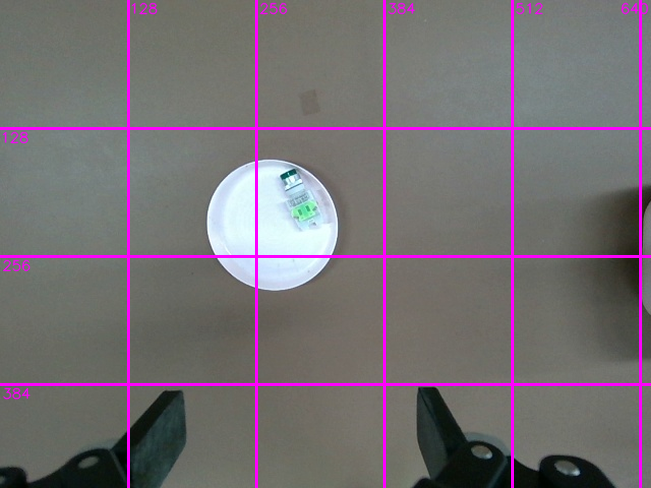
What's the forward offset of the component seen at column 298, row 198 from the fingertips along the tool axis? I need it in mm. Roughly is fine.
Approx. 376mm.
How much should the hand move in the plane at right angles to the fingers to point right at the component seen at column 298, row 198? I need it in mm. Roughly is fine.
Left: 31mm and up: 96mm.
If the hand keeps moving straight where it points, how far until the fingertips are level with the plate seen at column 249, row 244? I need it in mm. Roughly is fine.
Approx. 413mm.
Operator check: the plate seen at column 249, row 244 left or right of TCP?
Left.
